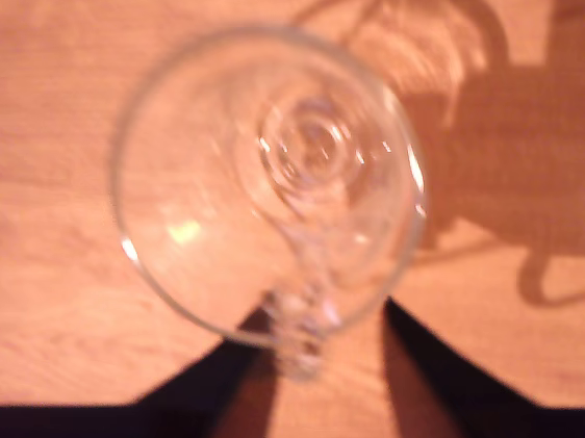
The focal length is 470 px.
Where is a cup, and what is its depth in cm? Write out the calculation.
Location: (224, 169)
Opposite edges: (133, 96), (402, 275)
Apparent size = sqrt((402 - 133)^2 + (275 - 96)^2) = 323 px
Physical size: about 14.2 cm
Distance from the camera = focal length * physical size / apparent size = 470 * 14.2 / 323 = 20.7 cm
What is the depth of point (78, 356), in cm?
23.6
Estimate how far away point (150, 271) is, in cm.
22.4
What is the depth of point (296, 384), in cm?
23.2
